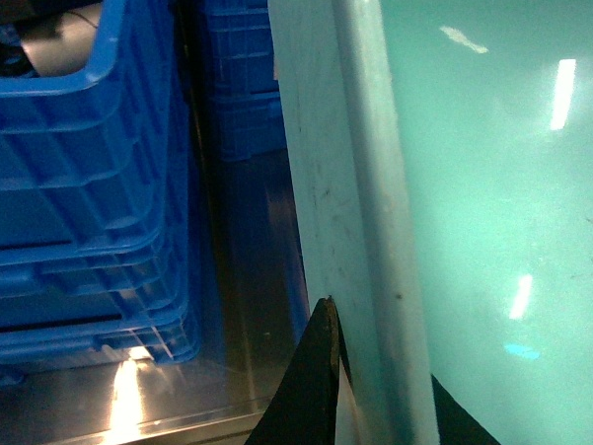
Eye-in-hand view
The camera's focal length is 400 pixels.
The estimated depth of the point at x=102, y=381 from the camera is 58.3 cm.
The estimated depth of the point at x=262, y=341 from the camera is 64.7 cm.
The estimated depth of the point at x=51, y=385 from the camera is 58.4 cm.
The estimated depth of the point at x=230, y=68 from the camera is 68.1 cm.
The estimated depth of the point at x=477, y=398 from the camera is 14.0 cm.
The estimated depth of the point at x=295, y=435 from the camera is 6.2 cm.
